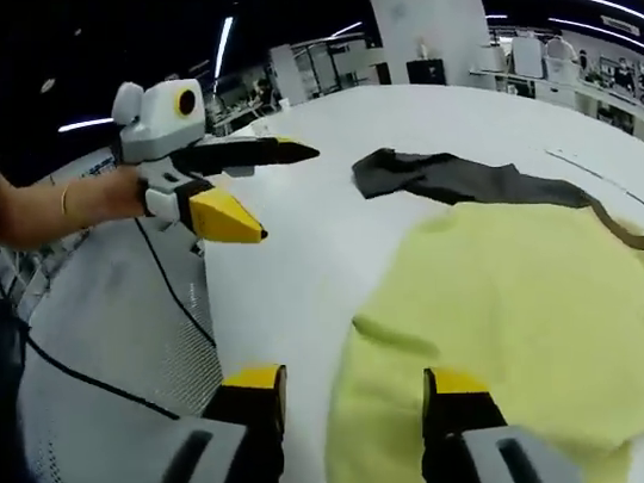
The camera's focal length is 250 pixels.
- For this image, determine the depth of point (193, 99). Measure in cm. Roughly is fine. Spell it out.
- seventeen centimetres
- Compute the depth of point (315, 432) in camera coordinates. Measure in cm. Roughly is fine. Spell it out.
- thirteen centimetres
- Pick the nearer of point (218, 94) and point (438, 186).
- point (438, 186)
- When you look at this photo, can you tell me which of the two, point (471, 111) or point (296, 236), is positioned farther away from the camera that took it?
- point (471, 111)
